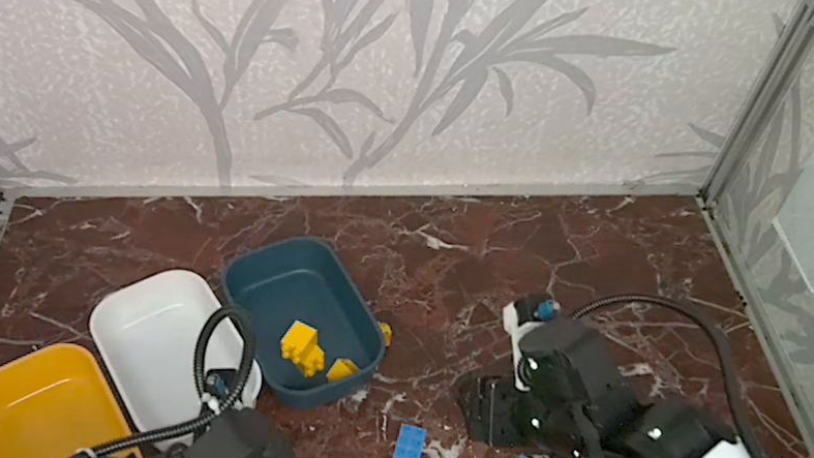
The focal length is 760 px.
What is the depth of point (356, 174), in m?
1.249
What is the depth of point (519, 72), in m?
1.109
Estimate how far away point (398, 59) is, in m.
1.087
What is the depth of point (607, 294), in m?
1.109
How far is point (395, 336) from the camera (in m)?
1.043
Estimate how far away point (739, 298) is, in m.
1.115
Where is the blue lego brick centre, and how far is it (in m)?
(410, 452), 0.935 m
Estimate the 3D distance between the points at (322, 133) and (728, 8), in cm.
59.1
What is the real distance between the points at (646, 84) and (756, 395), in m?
0.466
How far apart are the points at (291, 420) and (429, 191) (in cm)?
48.3
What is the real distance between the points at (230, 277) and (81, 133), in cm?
35.9
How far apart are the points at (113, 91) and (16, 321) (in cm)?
36.1
